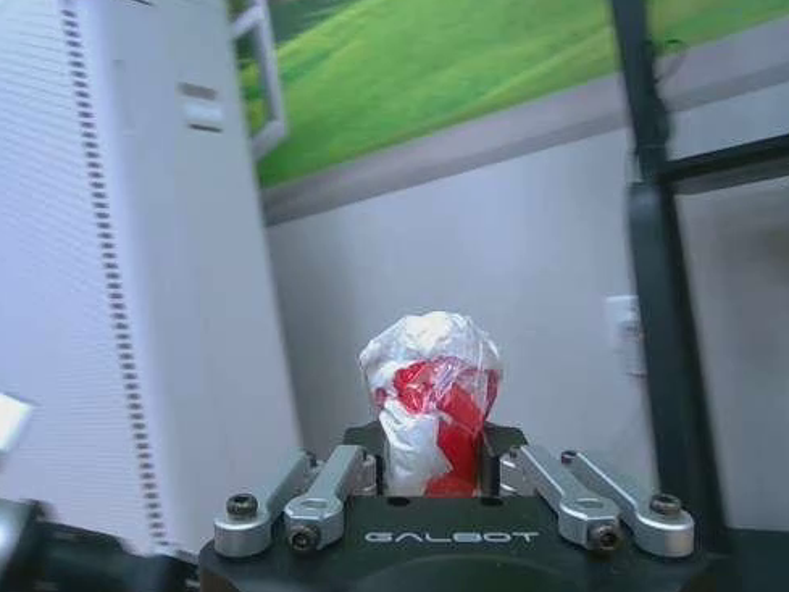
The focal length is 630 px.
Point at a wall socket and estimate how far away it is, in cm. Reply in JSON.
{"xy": [617, 312], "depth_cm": 98.9}
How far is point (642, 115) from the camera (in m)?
0.805
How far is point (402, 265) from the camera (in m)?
1.215
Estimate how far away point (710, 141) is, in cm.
88.8
